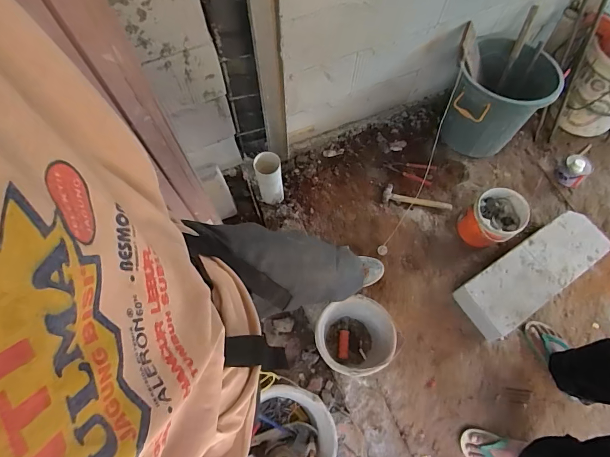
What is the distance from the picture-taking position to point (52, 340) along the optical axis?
0.180m

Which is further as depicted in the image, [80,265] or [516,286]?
[516,286]

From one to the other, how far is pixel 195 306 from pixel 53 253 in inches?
5.66

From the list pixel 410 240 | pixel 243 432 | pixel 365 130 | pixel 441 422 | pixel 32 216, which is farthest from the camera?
pixel 365 130

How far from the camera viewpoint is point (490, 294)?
4.163ft

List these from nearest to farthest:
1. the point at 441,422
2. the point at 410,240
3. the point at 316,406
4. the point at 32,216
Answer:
the point at 32,216
the point at 316,406
the point at 441,422
the point at 410,240

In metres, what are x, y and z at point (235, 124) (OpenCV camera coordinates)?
(-0.240, -0.359, 1.297)

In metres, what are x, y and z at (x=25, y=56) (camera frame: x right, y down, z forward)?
(-0.160, -0.098, 0.214)

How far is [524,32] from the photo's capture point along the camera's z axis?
4.453ft

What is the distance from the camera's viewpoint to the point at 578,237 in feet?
4.432

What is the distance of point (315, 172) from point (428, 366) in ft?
2.804

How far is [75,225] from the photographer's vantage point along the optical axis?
0.692 feet

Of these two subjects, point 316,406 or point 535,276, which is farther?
point 535,276

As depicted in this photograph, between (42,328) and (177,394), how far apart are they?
116 mm

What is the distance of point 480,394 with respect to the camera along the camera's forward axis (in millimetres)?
1252

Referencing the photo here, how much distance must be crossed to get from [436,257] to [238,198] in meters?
0.841

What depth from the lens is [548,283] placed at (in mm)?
1287

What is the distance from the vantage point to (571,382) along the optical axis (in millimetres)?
1126

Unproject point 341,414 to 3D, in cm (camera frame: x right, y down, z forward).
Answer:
(12.1, 61.5, 123.7)

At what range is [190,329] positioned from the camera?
0.302m

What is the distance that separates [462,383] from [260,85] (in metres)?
1.183

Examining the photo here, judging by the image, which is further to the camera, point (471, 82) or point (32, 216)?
point (471, 82)

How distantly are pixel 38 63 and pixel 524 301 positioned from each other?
140.6cm
